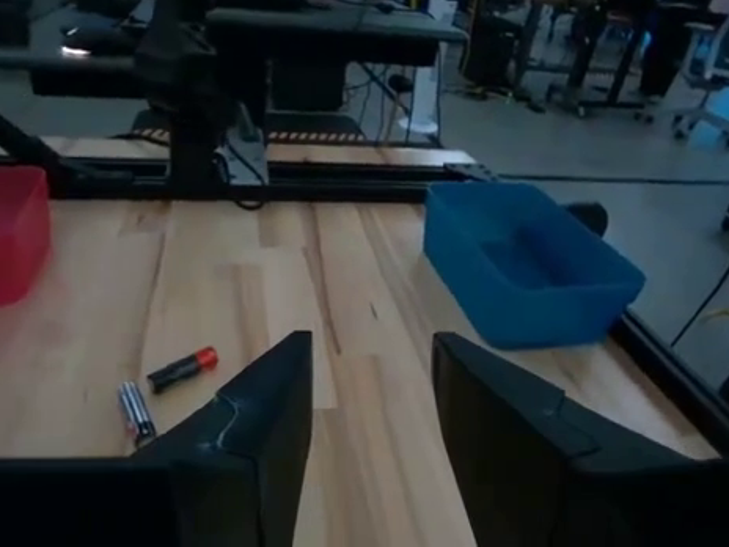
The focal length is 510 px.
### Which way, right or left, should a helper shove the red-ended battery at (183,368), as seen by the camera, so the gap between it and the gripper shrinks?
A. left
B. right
B. right

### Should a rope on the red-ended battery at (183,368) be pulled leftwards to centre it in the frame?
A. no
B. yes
A. no

